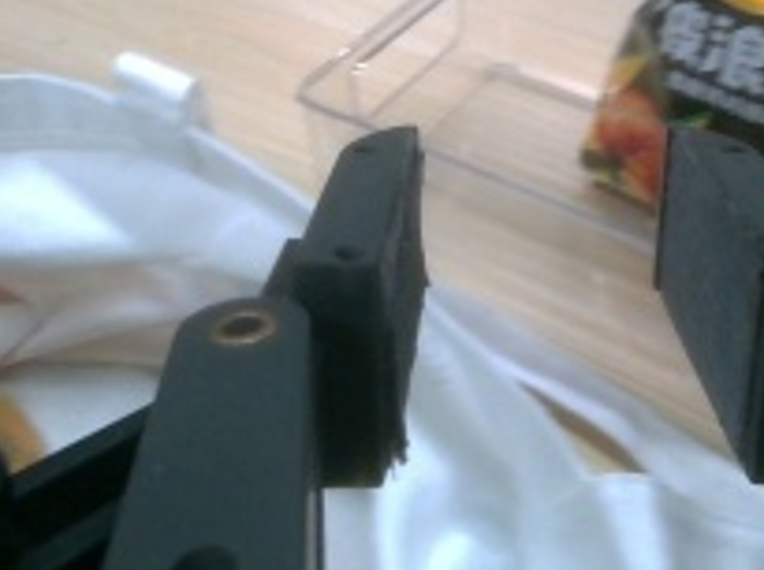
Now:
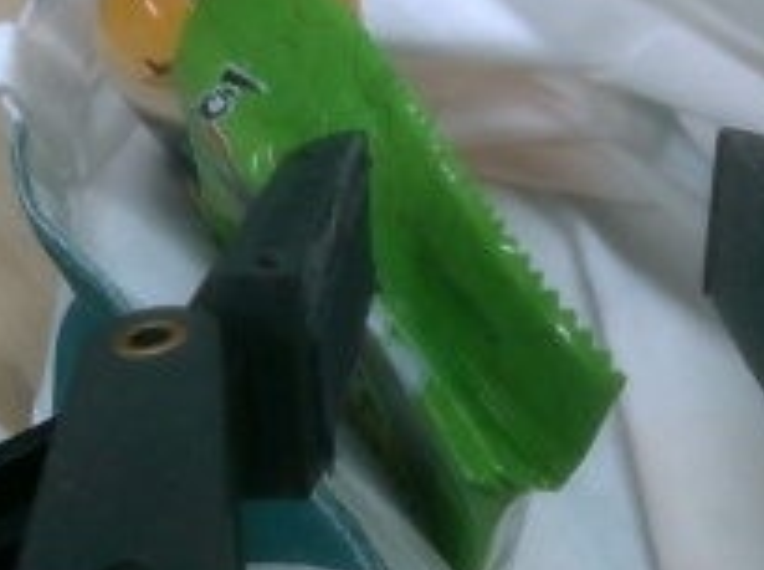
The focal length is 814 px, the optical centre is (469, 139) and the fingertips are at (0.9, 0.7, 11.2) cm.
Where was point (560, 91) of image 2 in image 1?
[166, 278]
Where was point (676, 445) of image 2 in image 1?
out of view
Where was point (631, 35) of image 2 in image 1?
[216, 223]
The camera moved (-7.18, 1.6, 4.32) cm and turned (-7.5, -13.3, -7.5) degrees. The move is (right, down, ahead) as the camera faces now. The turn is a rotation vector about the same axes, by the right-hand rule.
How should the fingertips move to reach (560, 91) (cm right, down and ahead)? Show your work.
In image 1: (166, 278)
Lens distortion: small
Corrected for the turn = (166, 278) rotated by (7.5, 13.3, 7.5) degrees = (362, 139)
Parallax in x = 362 - 560 = -198 px
Pixels from centre = 362 - 469 = -107 px
Depth = (focal length * move right - pixels from centre * move ahead) / parallax = (814 * (-7.18) - (-107) * 4.32) / (-198) = (-5844.52 - (-462.24)) / (-198) = -5382.28 / (-198) = 27.2 cm
Right of the camera = (x - centre x) * depth / focal length = (560 - 469) * 27.2 / 814 = 3.0 cm
Down from the camera = (y - centre y) * depth / focal length = (91 - 139) * 27.2 / 814 = -1.6 cm
From the fingertips = (right, down, depth) - fingertips = (3.0, -1.6, 27.2) - (0.9, 0.7, 11.2) = (2.1, -2.3, 16.0) cm
If I closed now, would that point be between the fingertips? no
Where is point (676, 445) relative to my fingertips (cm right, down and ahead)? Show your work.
In image 1: out of view, so can't triangulate
Estimated depth: about 22.5 cm
Right of the camera = (x - centre x) * depth / focal length = (676 - 469) * 22.5 / 814 = 5.7 cm
Down from the camera = (y - centre y) * depth / focal length = (445 - 139) * 22.5 / 814 = 8.5 cm
From the fingertips = (right, down, depth) - fingertips = (5.7, 8.5, 22.5) - (0.9, 0.7, 11.2) = (4.8, 7.8, 11.3) cm
If I closed now, would that point be between the fingertips? no
